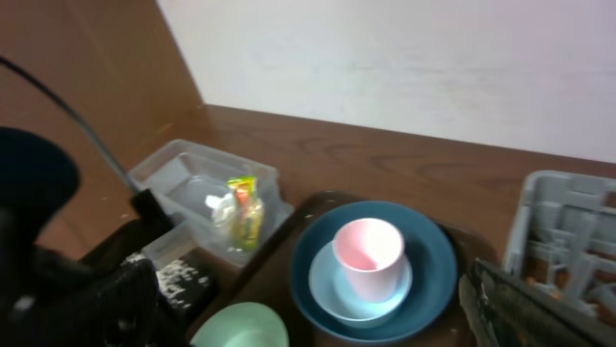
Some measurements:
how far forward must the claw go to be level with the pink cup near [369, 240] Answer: 24.0 cm
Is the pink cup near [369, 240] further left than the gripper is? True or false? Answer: False
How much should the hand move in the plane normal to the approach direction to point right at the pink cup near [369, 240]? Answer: 7.6 cm right / 16.2 cm down
